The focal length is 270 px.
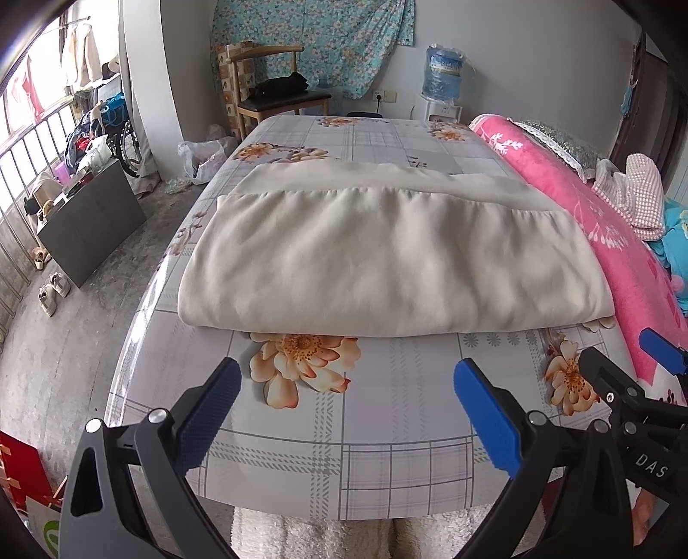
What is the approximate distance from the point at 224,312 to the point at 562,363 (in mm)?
326

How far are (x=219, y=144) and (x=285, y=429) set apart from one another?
155.4cm

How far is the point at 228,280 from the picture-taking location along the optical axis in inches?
8.63

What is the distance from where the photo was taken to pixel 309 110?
56.82 inches

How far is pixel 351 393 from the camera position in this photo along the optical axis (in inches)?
7.40

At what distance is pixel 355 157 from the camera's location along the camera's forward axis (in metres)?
0.423

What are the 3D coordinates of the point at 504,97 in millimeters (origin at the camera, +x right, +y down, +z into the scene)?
(1213, -1451, 1320)

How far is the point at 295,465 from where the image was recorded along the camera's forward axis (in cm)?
15.3

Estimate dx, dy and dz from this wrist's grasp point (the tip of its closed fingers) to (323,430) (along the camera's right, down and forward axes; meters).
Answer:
(-0.015, 0.066, 0.040)

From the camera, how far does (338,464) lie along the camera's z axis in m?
0.155

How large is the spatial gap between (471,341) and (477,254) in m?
0.087

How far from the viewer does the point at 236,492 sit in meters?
0.136

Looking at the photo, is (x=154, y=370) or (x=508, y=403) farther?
(x=154, y=370)

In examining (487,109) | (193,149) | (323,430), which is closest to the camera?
(323,430)

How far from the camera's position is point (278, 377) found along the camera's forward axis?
0.194 meters

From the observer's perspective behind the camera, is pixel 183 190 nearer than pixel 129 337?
No

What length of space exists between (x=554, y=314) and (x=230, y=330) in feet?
1.026

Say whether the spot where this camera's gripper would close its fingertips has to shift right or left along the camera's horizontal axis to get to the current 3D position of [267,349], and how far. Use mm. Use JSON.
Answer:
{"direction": "left", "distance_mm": 63}

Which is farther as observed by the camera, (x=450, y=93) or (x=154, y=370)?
(x=450, y=93)

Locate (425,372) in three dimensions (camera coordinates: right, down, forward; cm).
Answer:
(6.5, 6.6, 19.8)

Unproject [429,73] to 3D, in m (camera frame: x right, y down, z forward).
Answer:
(0.544, -1.382, 1.201)

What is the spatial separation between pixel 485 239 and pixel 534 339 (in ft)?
0.382

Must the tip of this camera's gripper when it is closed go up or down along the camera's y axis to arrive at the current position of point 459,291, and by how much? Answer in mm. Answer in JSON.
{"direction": "up", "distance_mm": 33}

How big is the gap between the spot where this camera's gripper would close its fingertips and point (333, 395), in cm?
7.2

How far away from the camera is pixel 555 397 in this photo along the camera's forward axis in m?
0.173

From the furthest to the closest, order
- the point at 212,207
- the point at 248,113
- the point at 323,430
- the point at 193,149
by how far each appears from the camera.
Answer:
the point at 193,149
the point at 248,113
the point at 212,207
the point at 323,430

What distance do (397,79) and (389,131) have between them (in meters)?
1.405
